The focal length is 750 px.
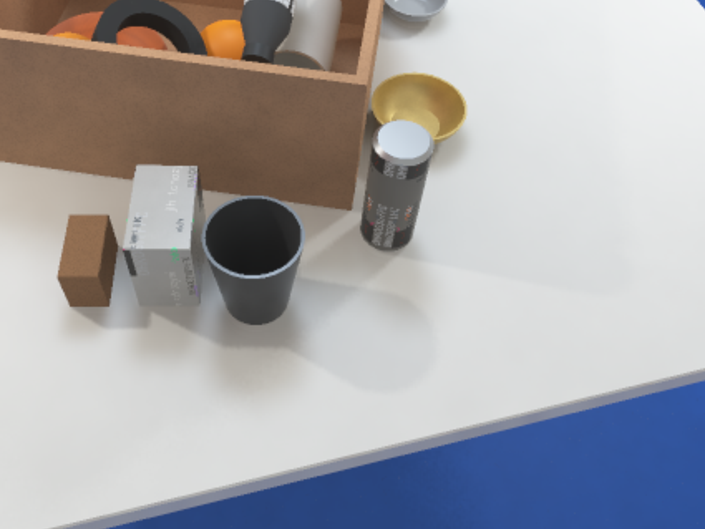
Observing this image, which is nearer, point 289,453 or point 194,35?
point 289,453

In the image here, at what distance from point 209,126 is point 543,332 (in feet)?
1.191

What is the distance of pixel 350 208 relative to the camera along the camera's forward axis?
76.7cm

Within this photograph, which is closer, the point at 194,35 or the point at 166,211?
the point at 166,211

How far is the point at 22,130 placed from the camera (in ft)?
2.388

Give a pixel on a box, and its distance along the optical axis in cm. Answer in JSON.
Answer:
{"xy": [88, 261], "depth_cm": 65.1}

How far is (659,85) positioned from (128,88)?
61.7cm

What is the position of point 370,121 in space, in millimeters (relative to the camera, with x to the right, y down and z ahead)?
(20, -160, 844)

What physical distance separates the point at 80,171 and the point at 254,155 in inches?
7.76

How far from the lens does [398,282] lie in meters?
0.726

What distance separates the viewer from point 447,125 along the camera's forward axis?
83.7 centimetres

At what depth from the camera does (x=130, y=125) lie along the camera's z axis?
2.309ft

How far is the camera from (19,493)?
1.922 feet

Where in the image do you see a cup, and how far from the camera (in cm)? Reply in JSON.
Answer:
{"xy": [254, 251], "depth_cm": 69.5}

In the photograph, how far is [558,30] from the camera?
0.956m

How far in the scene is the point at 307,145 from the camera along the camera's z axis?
0.698 metres

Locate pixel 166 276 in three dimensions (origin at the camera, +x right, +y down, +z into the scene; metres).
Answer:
(-0.162, 0.010, 0.650)

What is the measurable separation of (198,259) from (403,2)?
0.482 metres
